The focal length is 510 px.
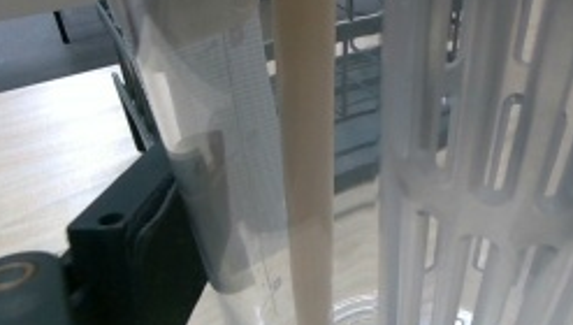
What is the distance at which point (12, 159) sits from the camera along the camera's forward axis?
1.151 feet

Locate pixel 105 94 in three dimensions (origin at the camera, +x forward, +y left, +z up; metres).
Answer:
(0.414, 0.138, 0.054)

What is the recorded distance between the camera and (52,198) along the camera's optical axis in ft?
1.035

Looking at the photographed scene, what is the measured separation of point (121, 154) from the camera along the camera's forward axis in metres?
0.346

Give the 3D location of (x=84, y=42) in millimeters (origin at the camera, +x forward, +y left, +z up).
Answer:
(2077, 777, 472)

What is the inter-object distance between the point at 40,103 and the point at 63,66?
166.0 cm

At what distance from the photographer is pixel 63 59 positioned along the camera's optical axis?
1.971 meters

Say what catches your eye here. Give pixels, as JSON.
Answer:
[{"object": "white slotted insert", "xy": [523, 186]}, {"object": "tumbler", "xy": [455, 128]}, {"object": "beige straw", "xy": [302, 103]}]

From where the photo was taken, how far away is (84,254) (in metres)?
0.071

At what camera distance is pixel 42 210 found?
0.307m

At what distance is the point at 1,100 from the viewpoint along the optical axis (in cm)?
41.6

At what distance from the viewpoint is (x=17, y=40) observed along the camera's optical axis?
2.124 meters
